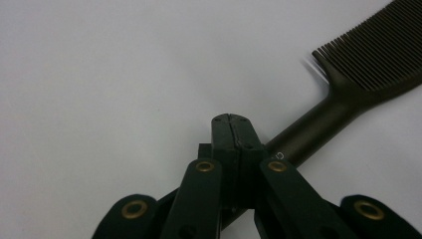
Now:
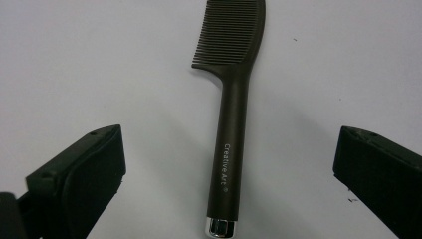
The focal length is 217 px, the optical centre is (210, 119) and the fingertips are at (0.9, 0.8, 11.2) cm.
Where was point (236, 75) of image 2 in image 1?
[351, 100]
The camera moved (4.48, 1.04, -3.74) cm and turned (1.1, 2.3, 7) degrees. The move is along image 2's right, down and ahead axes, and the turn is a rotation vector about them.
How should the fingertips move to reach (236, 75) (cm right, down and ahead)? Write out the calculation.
In image 1: (351, 100)
Lens distortion: small
Corrected for the turn = (351, 100) rotated by (-1.1, -2.3, -7) degrees = (336, 89)
Disparity in x = 336 − 236 = 100 px
Pixels from centre = 336 − 210 = 126 px
Depth = (focal length × move right − pixels from centre × move ahead) ÷ disparity = (217 × 4.48 − 126 × (-3.74)) ÷ 100 = (972.16 − (-471.24)) ÷ 100 = 1443.4 ÷ 100 = 14.4 cm
Right of the camera = (x − centre x) × depth ÷ focal length = (236 − 210) × 14.4 ÷ 217 = 1.7 cm
Down from the camera = (y − centre y) × depth ÷ focal length = (75 − 119) × 14.4 ÷ 217 = -2.9 cm
Offset = (right, down, depth) − fingertips = (1.7, -2.9, 14.4) − (0.9, 0.8, 11.2) = (0.8, -3.7, 3.2) cm
Between the fingers? no
